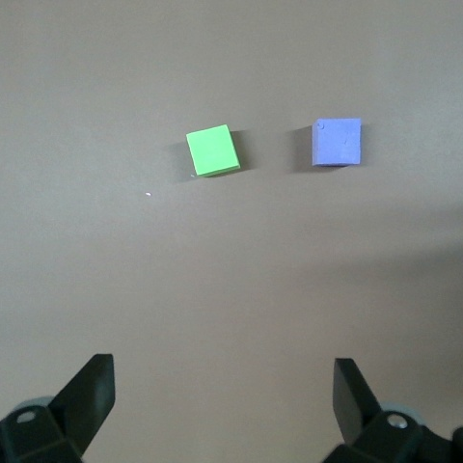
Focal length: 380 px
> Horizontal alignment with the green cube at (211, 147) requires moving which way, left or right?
left
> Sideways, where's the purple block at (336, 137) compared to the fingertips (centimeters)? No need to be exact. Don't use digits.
right: thirteen centimetres
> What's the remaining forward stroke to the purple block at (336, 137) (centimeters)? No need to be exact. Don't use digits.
thirty-seven centimetres
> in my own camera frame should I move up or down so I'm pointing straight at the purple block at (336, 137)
up
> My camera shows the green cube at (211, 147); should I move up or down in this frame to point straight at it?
up
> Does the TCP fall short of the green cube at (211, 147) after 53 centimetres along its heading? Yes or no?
no
